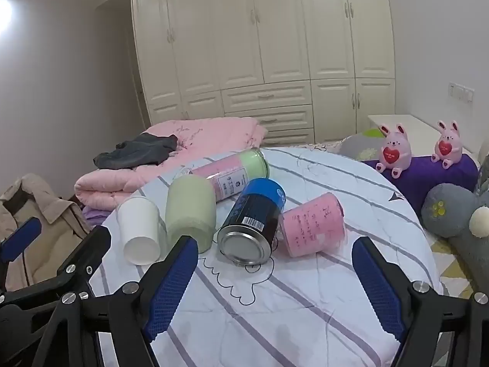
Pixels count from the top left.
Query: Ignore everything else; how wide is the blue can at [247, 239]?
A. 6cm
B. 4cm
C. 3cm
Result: A.
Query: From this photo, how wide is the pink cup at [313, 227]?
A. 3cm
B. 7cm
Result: B.
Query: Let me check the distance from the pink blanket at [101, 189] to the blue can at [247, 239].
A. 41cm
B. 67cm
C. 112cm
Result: C.
